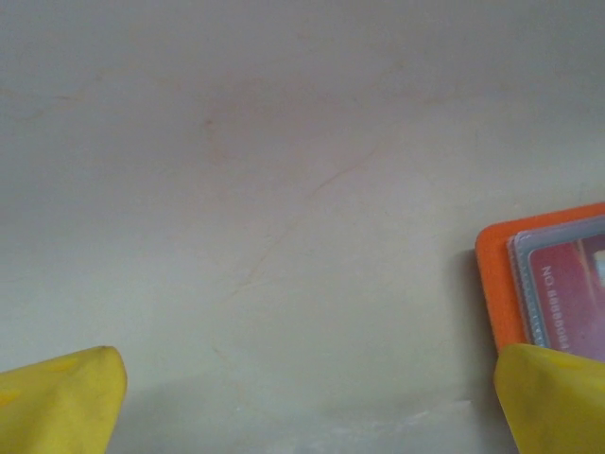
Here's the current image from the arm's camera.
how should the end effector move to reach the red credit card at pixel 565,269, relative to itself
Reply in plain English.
79 mm right, 11 mm up and 28 mm forward, relative to the hand.
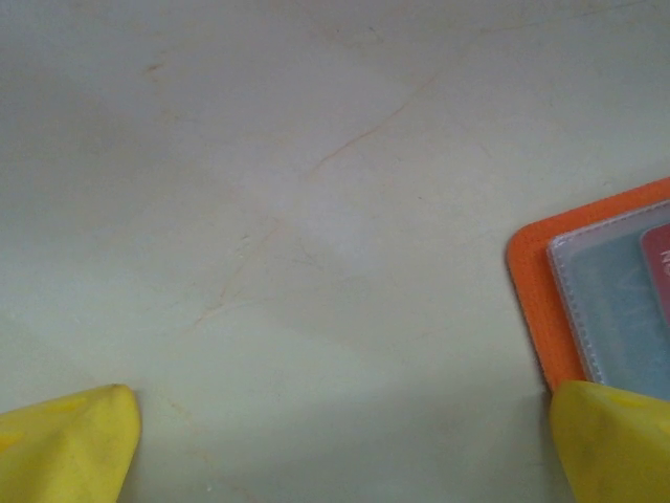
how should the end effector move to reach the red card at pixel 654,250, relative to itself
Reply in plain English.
75 mm right, 30 mm up and 20 mm forward, relative to the hand.
